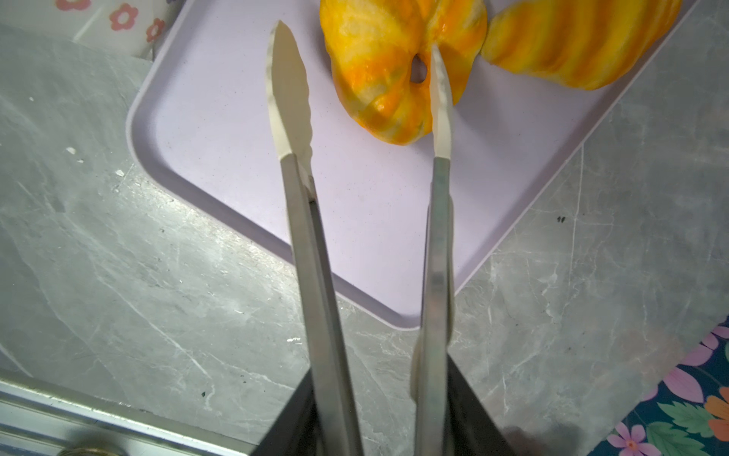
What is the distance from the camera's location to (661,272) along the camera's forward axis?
308 millimetres

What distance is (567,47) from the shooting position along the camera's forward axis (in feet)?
0.556

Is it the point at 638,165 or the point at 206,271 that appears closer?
the point at 206,271

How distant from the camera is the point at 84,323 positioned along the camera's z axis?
0.199 meters

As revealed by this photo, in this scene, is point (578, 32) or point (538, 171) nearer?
point (578, 32)

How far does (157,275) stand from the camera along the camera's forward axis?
0.199 meters

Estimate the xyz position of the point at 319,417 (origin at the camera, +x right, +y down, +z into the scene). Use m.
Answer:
(-0.017, 0.049, 0.068)

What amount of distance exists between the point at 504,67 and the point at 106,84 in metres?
0.265

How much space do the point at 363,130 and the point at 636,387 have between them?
51.0cm

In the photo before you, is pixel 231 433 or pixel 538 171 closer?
pixel 538 171

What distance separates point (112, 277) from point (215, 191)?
0.337 ft

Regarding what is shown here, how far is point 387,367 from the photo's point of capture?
0.270 metres

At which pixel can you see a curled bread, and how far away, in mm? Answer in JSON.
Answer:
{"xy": [394, 71], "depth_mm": 149}

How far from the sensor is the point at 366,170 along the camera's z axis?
20.2cm

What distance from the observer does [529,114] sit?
0.214 meters

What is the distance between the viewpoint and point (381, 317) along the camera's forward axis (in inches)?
9.23

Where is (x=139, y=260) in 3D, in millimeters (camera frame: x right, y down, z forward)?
(-184, 29, 193)

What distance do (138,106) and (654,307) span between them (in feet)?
1.803
